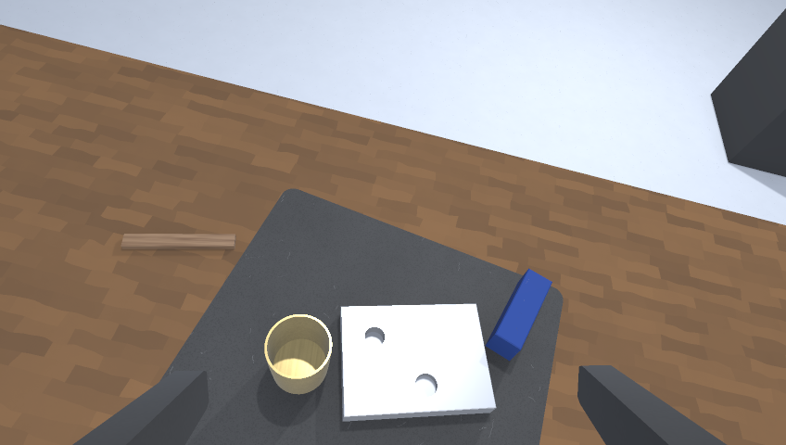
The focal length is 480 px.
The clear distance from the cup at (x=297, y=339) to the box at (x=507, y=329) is 12.9 cm.
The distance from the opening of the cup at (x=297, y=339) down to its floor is 4.1 cm.
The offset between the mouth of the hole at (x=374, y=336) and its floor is 1.1 cm.
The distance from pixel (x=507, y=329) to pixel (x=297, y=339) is 16.6 cm.
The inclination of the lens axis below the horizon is 55 degrees.
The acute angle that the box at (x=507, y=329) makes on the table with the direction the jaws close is 58 degrees.
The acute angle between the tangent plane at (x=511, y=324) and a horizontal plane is 0 degrees.
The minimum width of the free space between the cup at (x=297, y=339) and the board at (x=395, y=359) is 0.9 cm.
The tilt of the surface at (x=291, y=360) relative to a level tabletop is 0 degrees.
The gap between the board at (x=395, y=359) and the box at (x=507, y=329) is 0.6 cm.
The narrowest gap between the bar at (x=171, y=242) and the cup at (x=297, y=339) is 9.9 cm.
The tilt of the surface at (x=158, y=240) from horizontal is 0 degrees.
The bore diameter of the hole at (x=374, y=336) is 1.6 cm.
